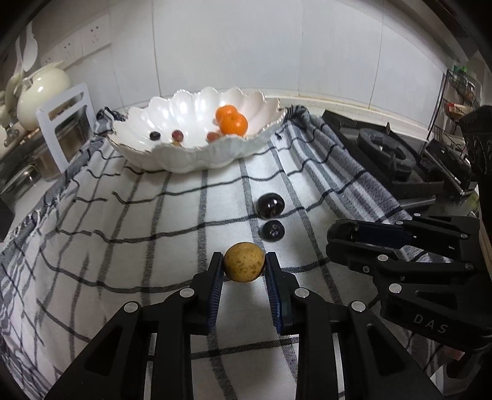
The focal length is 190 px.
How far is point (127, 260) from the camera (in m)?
0.157
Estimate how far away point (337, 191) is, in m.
0.216
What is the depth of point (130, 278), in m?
0.144
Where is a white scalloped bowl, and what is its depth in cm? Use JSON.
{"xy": [190, 113], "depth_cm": 35.2}
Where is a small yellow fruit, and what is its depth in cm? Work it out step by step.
Position in the image: (243, 258)
Edge pixels: (223, 262), (264, 262)
Apparent size = 264 - 223 = 41 px
True size: about 2.4 cm
Depth = focal length * true size / apparent size = 190 * 2.4 / 41 = 11.1 cm
